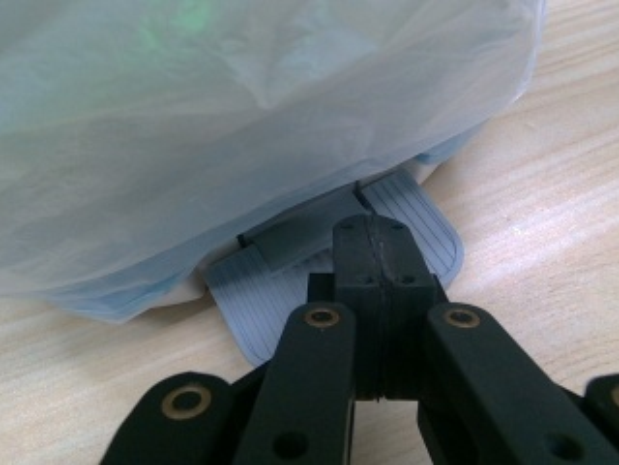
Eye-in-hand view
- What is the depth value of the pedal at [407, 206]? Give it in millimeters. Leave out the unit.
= 120
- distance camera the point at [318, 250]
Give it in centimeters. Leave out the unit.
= 11.6
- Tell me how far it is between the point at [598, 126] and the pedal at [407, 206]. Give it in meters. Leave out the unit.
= 0.101
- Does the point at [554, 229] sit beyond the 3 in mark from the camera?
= yep
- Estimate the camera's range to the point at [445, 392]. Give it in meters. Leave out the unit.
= 0.062
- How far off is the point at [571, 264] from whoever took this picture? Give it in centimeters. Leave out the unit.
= 12.4
